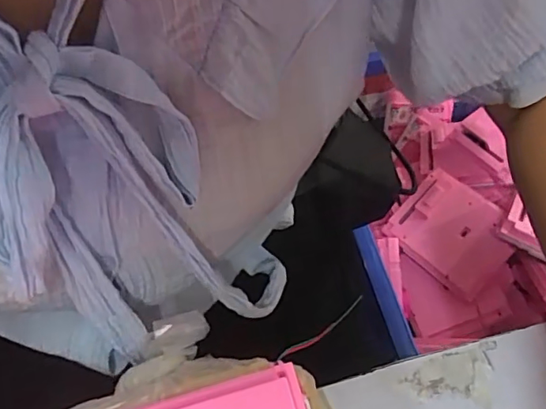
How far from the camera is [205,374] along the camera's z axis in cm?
26.5

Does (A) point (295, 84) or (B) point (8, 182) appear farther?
(A) point (295, 84)

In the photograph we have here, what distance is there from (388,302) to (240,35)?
0.435 metres

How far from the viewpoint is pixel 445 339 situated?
2.300 feet

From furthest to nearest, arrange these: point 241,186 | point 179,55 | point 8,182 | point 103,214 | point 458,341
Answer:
point 458,341 → point 241,186 → point 103,214 → point 179,55 → point 8,182

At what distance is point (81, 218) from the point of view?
0.241 meters

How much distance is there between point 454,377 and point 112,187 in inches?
8.22

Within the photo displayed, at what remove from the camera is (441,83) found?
0.910ft

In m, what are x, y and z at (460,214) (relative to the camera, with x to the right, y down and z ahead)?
(0.265, 0.014, 0.735)

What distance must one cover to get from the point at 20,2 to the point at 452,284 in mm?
643

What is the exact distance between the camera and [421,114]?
0.890 m

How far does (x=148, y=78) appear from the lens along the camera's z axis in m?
0.217

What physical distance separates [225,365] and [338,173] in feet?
0.720

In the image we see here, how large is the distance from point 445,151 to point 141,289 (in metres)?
0.635

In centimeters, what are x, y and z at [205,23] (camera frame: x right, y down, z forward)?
(-2.7, -7.3, 21.5)

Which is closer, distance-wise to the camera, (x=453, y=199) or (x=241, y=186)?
(x=241, y=186)

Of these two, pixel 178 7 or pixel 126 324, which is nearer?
pixel 178 7

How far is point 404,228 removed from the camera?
749mm

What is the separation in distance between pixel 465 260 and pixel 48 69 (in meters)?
0.644

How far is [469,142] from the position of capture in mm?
781

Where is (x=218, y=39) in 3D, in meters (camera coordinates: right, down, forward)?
(-0.022, -0.068, 0.219)

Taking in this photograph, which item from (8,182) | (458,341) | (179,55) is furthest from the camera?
(458,341)

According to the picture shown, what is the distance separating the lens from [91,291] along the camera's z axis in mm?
261
